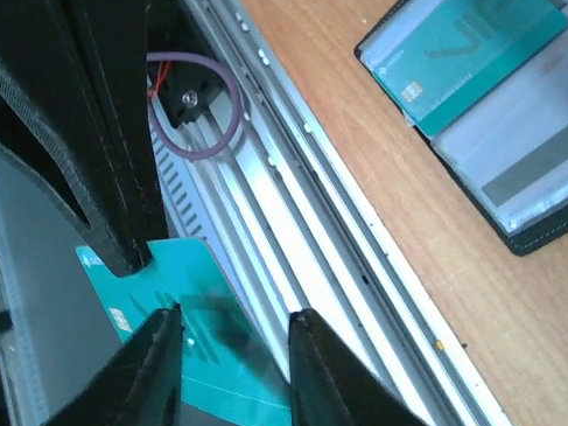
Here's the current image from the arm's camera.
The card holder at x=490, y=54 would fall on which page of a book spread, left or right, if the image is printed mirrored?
left

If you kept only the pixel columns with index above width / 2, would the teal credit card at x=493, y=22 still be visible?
yes

